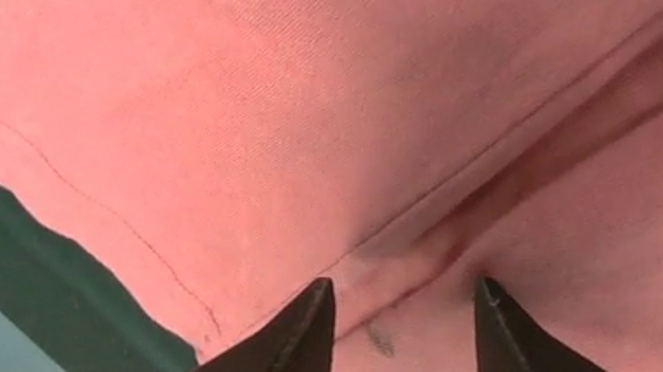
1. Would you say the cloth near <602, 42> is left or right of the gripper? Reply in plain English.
The answer is right.
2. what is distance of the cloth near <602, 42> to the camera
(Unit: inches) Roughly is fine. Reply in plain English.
Looks like 5in.
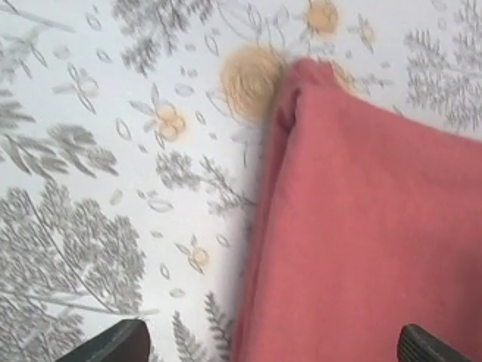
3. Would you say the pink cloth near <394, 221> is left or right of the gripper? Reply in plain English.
The answer is right.
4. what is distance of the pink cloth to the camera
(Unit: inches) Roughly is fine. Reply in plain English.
Looks like 12in.
